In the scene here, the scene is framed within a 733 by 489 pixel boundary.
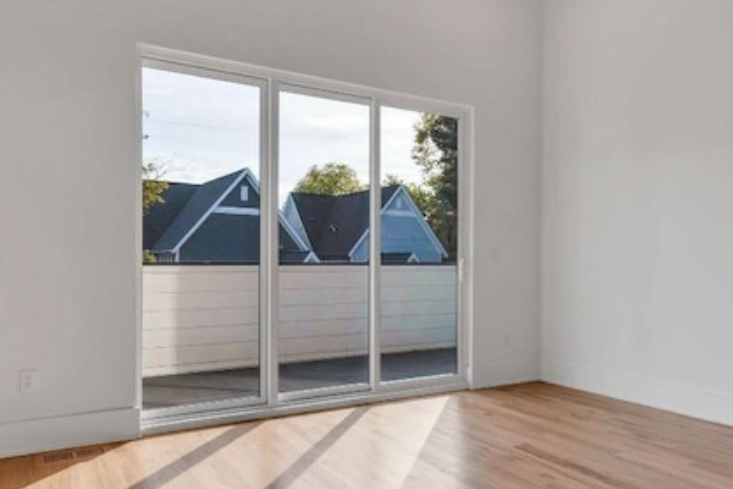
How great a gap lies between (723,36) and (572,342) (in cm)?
252

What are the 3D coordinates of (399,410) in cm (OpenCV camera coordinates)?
(24, 119, 418)

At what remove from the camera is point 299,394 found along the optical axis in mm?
4192

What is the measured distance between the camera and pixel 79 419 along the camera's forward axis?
339cm

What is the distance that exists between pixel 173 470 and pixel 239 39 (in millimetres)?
2669

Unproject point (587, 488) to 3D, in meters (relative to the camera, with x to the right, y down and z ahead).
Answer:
(1.04, 1.15, 2.72)

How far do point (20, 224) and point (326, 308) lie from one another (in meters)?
1.99

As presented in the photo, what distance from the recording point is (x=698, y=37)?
4.12 meters

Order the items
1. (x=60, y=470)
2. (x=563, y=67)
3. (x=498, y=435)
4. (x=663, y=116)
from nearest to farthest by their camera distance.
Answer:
1. (x=60, y=470)
2. (x=498, y=435)
3. (x=663, y=116)
4. (x=563, y=67)

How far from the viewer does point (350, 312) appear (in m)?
4.46

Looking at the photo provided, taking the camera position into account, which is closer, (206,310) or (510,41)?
(206,310)

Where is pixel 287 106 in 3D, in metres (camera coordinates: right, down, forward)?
(-0.55, -0.97, 4.25)

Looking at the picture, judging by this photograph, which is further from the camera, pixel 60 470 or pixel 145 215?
pixel 145 215

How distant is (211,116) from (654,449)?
3.40 m

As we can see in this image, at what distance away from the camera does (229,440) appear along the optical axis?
3.48m

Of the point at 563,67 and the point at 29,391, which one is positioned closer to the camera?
the point at 29,391

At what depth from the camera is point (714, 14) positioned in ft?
13.2

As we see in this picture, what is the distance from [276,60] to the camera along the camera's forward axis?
4095mm

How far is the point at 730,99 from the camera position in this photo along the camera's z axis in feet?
12.8

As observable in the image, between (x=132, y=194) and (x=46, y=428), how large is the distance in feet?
4.59

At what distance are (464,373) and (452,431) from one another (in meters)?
1.31

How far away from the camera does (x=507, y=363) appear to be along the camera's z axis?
16.6 feet

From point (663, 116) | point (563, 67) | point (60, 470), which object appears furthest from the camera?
point (563, 67)
